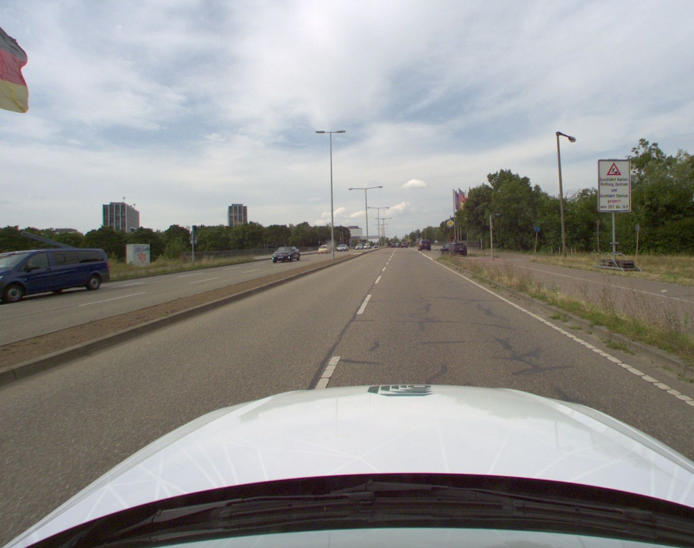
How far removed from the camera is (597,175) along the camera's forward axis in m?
13.6

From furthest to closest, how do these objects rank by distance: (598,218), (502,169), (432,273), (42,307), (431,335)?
(502,169), (598,218), (432,273), (42,307), (431,335)

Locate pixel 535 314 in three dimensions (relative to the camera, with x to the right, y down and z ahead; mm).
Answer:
(3974, 836, 7780)

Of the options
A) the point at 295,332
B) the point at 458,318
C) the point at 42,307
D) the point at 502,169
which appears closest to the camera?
the point at 295,332

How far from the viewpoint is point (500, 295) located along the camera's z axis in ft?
34.2

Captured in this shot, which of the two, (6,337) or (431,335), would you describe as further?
(6,337)

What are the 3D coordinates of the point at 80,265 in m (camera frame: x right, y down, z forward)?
(-11.03, -0.45, 17.86)

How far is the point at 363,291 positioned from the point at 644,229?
97.3 feet

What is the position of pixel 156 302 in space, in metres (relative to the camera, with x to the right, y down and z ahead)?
(-5.37, 0.75, 12.03)

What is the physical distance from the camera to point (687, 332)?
4357mm

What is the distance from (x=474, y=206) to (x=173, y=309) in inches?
1698

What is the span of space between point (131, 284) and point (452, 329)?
1894cm

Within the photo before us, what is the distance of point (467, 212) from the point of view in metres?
46.8

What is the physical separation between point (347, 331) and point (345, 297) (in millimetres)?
4171

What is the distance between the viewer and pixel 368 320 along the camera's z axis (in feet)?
24.8

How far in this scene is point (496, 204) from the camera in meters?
40.8

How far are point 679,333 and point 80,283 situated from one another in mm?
20378

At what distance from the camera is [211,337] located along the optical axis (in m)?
7.02

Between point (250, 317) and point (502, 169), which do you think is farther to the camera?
point (502, 169)

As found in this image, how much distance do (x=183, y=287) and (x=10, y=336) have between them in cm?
845

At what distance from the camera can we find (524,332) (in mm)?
6210

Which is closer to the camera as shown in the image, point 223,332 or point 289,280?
point 223,332

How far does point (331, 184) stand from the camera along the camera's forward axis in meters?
30.2
